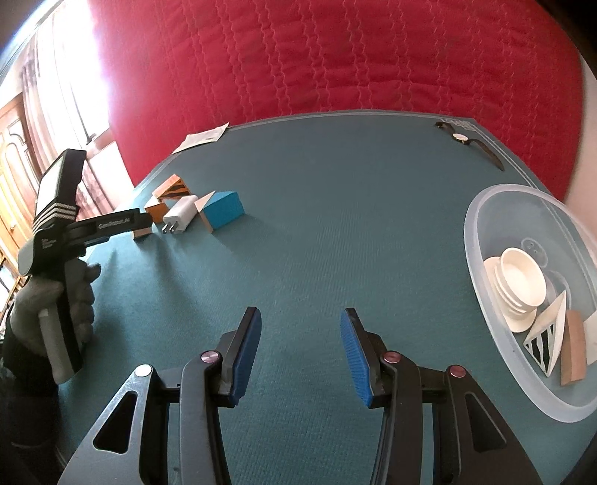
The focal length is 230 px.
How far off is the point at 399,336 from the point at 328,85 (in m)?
0.545

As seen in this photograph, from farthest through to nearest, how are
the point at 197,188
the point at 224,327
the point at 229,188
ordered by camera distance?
the point at 197,188
the point at 229,188
the point at 224,327

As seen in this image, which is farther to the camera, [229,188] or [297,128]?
[297,128]

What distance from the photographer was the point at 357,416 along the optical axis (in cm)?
10.0

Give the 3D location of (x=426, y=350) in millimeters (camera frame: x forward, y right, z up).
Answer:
(116, 78, -59)

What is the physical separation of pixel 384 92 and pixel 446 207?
0.399 metres

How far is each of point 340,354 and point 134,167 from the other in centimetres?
100.3

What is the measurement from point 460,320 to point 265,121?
55.2cm

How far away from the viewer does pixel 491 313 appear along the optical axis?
90 millimetres

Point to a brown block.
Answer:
(573, 349)

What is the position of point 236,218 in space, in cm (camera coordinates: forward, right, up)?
(24.1, -6.8, 3.8)

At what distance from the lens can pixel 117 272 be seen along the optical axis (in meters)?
0.224

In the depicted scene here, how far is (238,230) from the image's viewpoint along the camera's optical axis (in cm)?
22.6

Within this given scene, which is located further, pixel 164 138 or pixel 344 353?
pixel 164 138

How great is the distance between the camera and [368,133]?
1.135ft

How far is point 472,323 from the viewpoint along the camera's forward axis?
118 millimetres

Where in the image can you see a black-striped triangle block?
[546,335]

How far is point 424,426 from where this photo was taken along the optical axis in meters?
0.087

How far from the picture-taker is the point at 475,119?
37.3 cm
